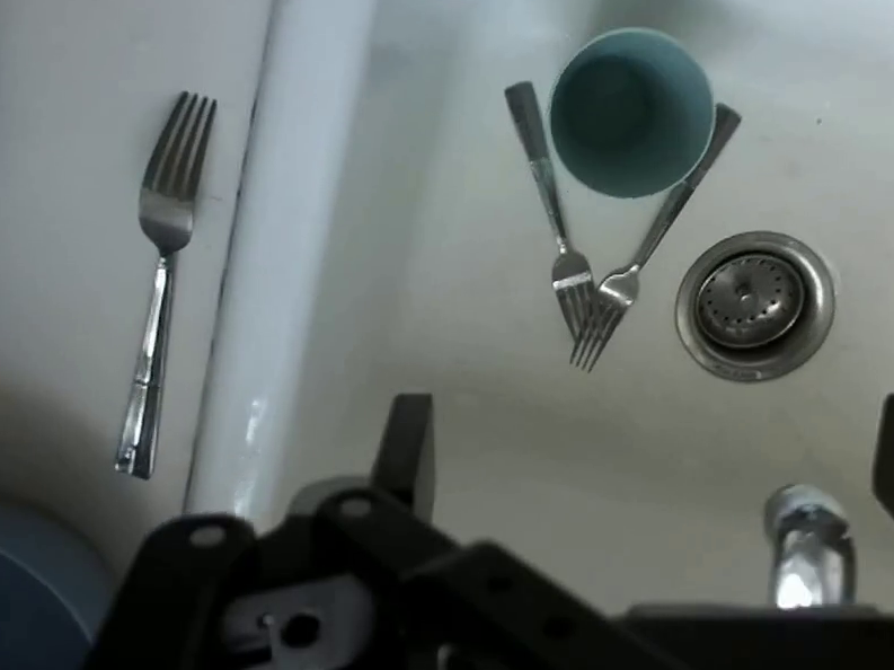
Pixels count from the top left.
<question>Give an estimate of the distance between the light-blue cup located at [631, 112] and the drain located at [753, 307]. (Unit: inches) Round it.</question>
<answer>7 inches.</answer>
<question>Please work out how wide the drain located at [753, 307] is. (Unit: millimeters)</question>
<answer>116 millimeters.</answer>
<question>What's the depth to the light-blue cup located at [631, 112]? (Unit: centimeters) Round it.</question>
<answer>54 centimeters.</answer>
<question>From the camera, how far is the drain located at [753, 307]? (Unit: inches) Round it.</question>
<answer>24 inches.</answer>
